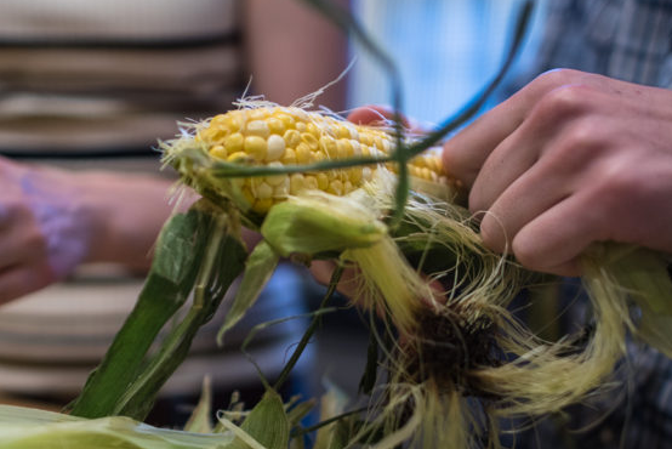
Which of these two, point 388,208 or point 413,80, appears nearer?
point 388,208

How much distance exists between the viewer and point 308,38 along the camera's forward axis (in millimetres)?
865

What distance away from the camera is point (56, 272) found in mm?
666

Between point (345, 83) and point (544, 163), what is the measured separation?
0.51 meters

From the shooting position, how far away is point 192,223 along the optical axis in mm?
471

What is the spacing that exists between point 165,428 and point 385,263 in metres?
0.17

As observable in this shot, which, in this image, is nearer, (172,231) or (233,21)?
(172,231)

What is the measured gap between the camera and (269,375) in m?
0.90

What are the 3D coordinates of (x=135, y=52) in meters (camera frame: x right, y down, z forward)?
(-0.24, -0.21, 0.92)

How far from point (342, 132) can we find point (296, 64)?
0.38m

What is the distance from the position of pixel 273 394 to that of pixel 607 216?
217 mm

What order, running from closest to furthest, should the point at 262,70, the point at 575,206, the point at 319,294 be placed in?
the point at 575,206, the point at 262,70, the point at 319,294

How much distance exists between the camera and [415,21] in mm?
2422

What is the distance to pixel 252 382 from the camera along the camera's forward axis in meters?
0.93

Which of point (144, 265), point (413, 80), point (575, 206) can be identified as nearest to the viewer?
point (575, 206)

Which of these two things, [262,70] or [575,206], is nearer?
[575,206]

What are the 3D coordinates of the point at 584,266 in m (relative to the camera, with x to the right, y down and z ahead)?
(0.14, 0.02, 0.44)

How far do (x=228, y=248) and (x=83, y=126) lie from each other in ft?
1.79

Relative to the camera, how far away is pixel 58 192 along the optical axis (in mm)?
673

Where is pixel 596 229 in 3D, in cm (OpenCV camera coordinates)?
(13, 0, 41)

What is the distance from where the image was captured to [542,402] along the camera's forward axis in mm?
428

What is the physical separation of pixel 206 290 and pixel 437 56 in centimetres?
203

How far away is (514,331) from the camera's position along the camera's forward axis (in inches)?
18.2
